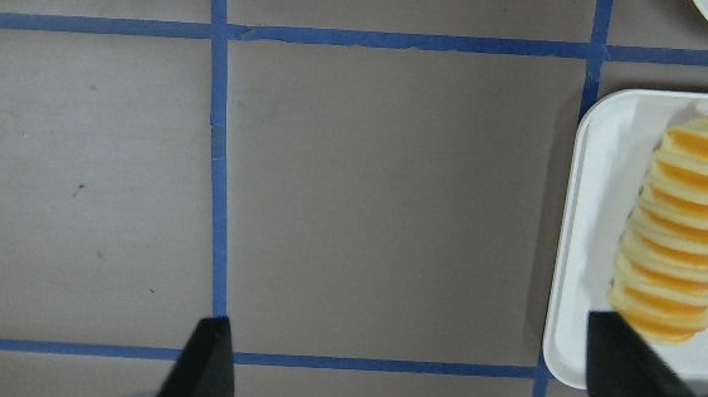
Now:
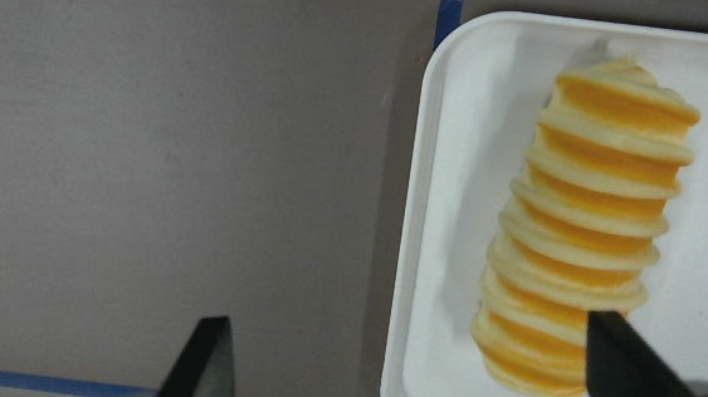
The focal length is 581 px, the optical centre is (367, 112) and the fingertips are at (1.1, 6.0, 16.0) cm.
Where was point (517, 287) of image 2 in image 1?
[647, 269]
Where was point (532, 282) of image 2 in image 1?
[658, 265]
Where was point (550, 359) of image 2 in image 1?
[670, 316]
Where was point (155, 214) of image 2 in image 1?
[380, 237]
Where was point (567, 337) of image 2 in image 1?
[682, 300]
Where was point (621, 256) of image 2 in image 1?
out of view
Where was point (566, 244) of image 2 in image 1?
[680, 239]
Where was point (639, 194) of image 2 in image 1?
out of view
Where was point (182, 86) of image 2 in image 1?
[408, 149]
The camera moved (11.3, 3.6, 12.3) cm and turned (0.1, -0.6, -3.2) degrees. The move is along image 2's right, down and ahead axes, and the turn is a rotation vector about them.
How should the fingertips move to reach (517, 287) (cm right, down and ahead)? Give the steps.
Match in image 1: (647, 269)
Lens distortion: small
With the camera's turn undone = (647, 269) rotated by (-0.1, 0.6, 3.2) degrees = (645, 287)
Disparity in x = 645 - 517 = 128 px
Pixels from centre = 645 - 367 = 278 px
Depth = (focal length · move right - pixels from centre · move ahead) / disparity = (581 · 11.3 - 278 · 12.3) / 128 = (6565.3 - 3419.4) / 128 = 3145.9 / 128 = 24.6 cm
Right of the camera = (x - centre x) · depth / focal length = (517 - 367) · 24.6 / 581 = 6.4 cm
Down from the camera = (y - centre y) · depth / focal length = (287 - 112) · 24.6 / 581 = 7.4 cm
From the fingertips = (right, down, depth) - fingertips = (6.4, 7.4, 24.6) - (1.1, 6.0, 16.0) = (5.3, 1.4, 8.6) cm
Between the fingers? no
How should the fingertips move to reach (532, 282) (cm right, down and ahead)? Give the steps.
Match in image 1: (658, 265)
Lens distortion: small
With the camera's turn undone = (658, 265) rotated by (-0.1, 0.6, 3.2) degrees = (657, 283)
Disparity in x = 657 - 532 = 125 px
Pixels from centre = 657 - 367 = 290 px
Depth = (focal length · move right - pixels from centre · move ahead) / disparity = (581 · 11.3 - 290 · 12.3) / 125 = (6565.3 - 3567) / 125 = 2998.3 / 125 = 24.0 cm
Right of the camera = (x - centre x) · depth / focal length = (532 - 367) · 24.0 / 581 = 6.8 cm
Down from the camera = (y - centre y) · depth / focal length = (282 - 112) · 24.0 / 581 = 7.0 cm
From the fingertips = (right, down, depth) - fingertips = (6.8, 7.0, 24.0) - (1.1, 6.0, 16.0) = (5.7, 1.0, 8.0) cm
Between the fingers? no
